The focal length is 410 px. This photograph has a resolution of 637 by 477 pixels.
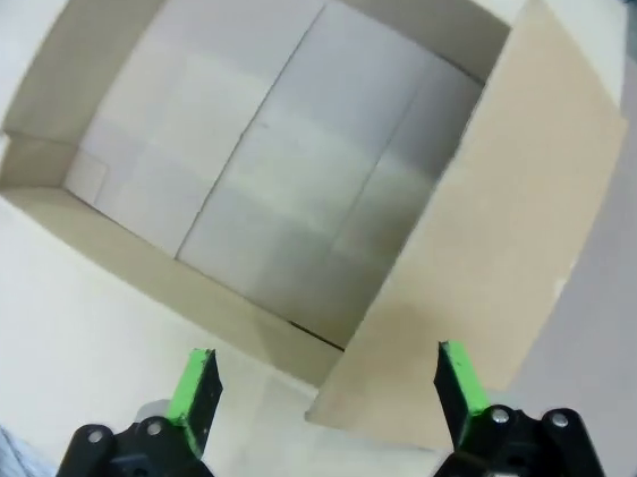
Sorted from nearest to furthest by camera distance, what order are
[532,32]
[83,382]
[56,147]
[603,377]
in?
[532,32] → [83,382] → [56,147] → [603,377]

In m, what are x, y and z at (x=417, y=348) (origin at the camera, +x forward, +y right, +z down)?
(0.186, 0.047, 0.052)

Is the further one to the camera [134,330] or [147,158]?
[147,158]

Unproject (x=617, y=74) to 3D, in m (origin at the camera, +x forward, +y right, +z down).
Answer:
(0.221, 0.215, -0.117)

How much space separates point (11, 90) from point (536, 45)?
0.993ft

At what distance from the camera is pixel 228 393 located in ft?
0.72

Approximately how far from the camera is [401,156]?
0.31 meters

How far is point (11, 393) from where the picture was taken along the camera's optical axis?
195mm

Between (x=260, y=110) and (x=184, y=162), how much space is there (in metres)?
0.07

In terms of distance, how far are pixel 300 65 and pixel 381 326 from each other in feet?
0.72

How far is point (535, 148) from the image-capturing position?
0.599ft

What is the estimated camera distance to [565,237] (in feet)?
0.68

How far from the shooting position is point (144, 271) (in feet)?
0.82

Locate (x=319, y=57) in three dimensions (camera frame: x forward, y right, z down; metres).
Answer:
(0.303, 0.001, -0.143)

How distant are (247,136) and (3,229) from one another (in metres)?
0.19

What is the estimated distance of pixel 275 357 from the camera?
239mm

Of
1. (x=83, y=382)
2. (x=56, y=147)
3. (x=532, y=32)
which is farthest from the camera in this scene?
(x=56, y=147)

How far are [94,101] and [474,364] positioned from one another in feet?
1.09

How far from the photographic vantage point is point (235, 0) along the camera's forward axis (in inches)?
11.61

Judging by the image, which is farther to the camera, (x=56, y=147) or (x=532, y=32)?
(x=56, y=147)

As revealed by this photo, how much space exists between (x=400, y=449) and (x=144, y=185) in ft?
0.89

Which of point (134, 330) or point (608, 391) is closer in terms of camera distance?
point (134, 330)

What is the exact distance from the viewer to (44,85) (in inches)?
8.57
